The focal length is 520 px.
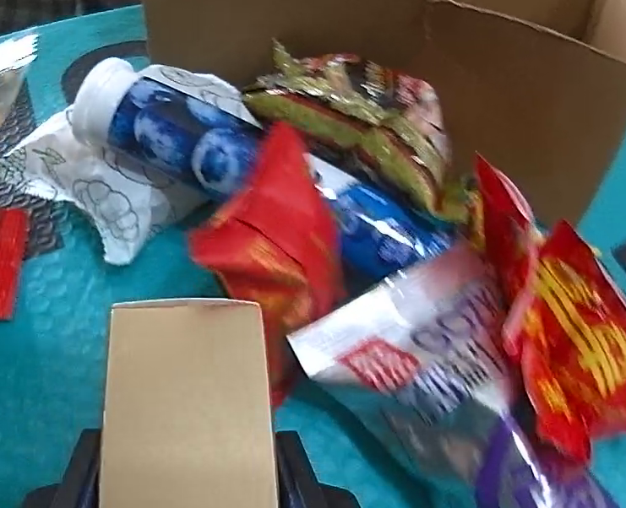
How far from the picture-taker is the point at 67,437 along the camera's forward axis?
0.135 metres

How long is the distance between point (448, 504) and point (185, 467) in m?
0.072

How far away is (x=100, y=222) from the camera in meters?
0.171

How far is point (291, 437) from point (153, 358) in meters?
0.035

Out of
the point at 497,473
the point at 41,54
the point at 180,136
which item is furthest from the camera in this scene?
the point at 41,54

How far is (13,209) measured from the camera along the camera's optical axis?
190 millimetres

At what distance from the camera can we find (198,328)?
11.3 cm

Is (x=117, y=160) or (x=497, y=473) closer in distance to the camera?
(x=497, y=473)

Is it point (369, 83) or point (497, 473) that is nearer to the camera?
point (497, 473)

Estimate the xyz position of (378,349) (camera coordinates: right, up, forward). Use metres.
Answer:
(0.017, -0.024, 0.131)

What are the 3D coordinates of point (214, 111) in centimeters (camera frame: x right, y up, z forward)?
(-3.0, 4.5, 15.9)

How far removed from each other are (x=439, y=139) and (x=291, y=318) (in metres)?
0.079

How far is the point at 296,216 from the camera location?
0.450ft

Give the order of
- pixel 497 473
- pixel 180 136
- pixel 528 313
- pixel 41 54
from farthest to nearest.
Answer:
pixel 41 54
pixel 180 136
pixel 528 313
pixel 497 473

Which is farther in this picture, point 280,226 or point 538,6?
point 538,6

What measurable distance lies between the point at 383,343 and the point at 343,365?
0.012 meters

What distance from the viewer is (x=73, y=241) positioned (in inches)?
7.38

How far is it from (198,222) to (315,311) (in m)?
0.080

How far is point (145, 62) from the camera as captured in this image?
11.34 inches

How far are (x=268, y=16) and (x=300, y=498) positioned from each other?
0.189 meters

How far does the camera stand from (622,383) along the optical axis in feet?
0.446

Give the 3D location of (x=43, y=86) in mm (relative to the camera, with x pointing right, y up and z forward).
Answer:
(-150, 102, 263)

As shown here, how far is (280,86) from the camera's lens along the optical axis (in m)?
0.157
